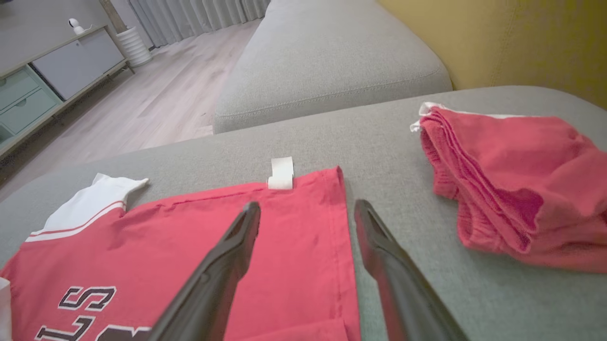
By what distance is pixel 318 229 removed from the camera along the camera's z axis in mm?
211

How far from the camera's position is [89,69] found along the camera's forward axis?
1972 millimetres

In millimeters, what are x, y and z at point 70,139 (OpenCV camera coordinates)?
(-1672, -357, 1609)

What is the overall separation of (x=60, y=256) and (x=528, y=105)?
0.60 meters

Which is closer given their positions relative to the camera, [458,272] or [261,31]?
[458,272]

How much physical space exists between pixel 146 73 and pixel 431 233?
3.05 metres

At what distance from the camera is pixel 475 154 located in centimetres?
18.1

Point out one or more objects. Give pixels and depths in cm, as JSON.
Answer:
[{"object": "jersey", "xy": [189, 246], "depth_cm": 22.6}]

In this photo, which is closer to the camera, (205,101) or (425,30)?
(425,30)

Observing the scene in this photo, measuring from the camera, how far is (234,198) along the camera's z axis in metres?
0.26

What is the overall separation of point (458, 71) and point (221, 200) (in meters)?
0.54

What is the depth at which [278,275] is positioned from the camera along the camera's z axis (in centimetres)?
19.0

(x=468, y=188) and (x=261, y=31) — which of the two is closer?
(x=468, y=188)

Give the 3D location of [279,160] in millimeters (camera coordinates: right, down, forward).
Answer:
(-30, -35, 287)

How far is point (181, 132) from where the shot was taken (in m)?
1.27

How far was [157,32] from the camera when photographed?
10.410 feet

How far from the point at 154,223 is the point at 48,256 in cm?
13.5

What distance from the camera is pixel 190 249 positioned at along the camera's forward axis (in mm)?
223
